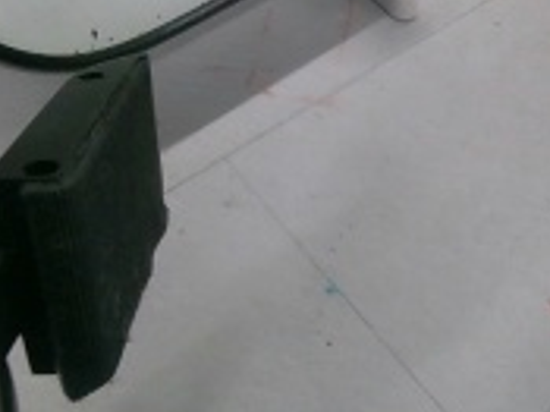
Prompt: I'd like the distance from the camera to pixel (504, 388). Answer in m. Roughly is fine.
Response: 0.15m

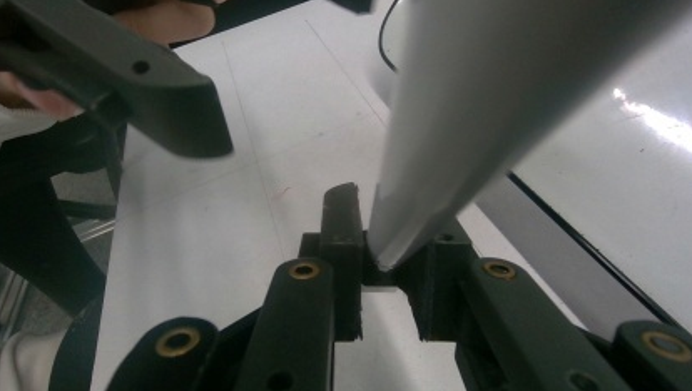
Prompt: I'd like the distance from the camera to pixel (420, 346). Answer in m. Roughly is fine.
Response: 0.16m

